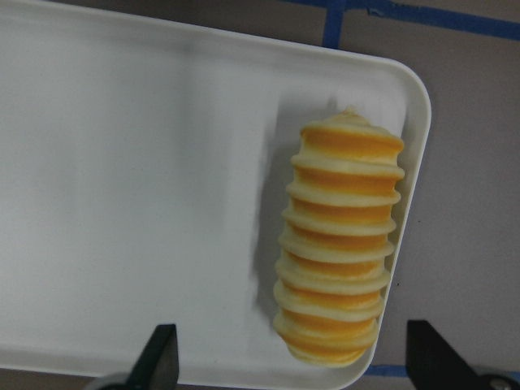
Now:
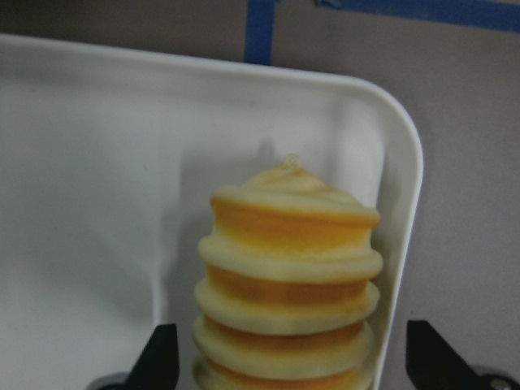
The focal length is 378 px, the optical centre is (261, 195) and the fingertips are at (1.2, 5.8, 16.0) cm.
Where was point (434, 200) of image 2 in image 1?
[437, 143]
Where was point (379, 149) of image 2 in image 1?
[403, 107]
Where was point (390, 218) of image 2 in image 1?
[408, 152]
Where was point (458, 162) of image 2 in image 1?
[454, 119]
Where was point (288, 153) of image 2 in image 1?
[348, 105]
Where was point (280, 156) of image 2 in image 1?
[341, 108]
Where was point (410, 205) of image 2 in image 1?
[422, 144]
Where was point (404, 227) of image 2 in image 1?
[417, 158]
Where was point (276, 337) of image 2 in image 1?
[343, 208]
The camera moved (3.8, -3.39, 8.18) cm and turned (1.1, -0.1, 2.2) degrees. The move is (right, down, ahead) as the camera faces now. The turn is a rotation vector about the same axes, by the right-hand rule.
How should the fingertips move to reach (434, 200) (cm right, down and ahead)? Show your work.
Match in image 1: (437, 143)
Lens distortion: small
Without the rotation = (437, 143) rotated by (-1.1, 0.1, -2.2) degrees = (435, 144)
Shift in y = 144 - 200 = -56 px
Pixels from centre = 144 - 195 = -51 px
Depth = (focal length · move down - pixels from centre · move ahead) / shift = (378 · (-3.39) - (-51) · 8.18) / (-56) = (-1281.42 - (-417.18)) / (-56) = -864.24 / (-56) = 15.4 cm
Right of the camera = (x - centre x) · depth / focal length = (434 - 261) · 15.4 / 378 = 7.0 cm
Down from the camera = (y - centre y) · depth / focal length = (200 - 195) · 15.4 / 378 = 0.2 cm
Offset = (right, down, depth) - fingertips = (7.0, 0.2, 15.4) - (1.2, 5.8, 16.0) = (5.8, -5.6, -0.6) cm
Between the fingers? no
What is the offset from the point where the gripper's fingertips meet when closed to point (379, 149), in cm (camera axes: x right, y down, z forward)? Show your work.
Match in image 1: (403, 107)
Lens distortion: small
Without the rotation = (403, 107) rotated by (-1.1, 0.1, -2.2) degrees = (400, 109)
Shift in y = 109 - 149 = -40 px
Pixels from centre = 109 - 195 = -86 px
Depth = (focal length · move down - pixels from centre · move ahead) / shift = (378 · (-3.39) - (-86) · 8.18) / (-40) = (-1281.42 - (-703.48)) / (-40) = -577.94 / (-40) = 14.4 cm
Right of the camera = (x - centre x) · depth / focal length = (379 - 261) · 14.4 / 378 = 4.5 cm
Down from the camera = (y - centre y) · depth / focal length = (149 - 195) · 14.4 / 378 = -1.8 cm
Offset = (right, down, depth) - fingertips = (4.5, -1.8, 14.4) - (1.2, 5.8, 16.0) = (3.3, -7.6, -1.6) cm
Between the fingers? no
